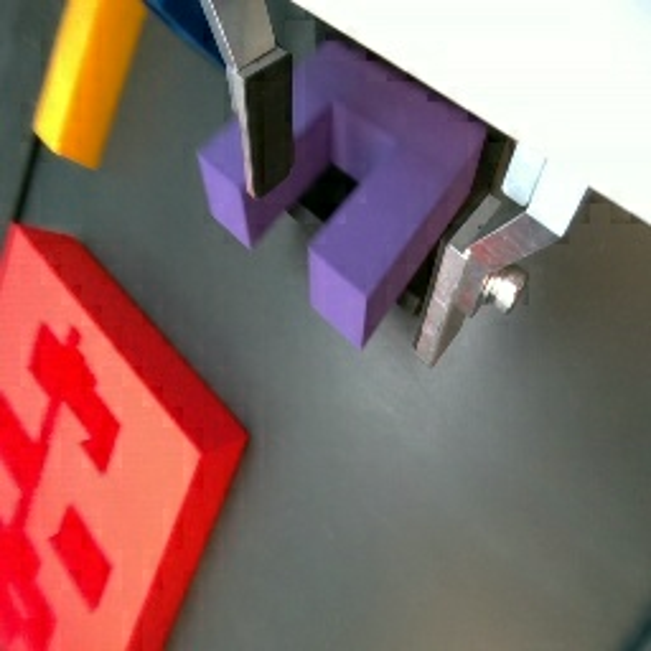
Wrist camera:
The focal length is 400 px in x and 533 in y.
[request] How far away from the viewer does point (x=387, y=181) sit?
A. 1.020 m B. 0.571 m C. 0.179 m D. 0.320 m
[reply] C
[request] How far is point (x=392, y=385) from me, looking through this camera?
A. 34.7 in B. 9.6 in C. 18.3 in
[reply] B
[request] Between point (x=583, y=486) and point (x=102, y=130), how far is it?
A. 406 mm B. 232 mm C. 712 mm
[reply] A
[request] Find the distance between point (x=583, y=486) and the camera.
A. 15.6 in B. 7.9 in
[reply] B
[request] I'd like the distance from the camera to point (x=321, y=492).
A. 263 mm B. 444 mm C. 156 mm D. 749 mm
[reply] A
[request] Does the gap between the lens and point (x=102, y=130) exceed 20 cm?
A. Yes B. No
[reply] A
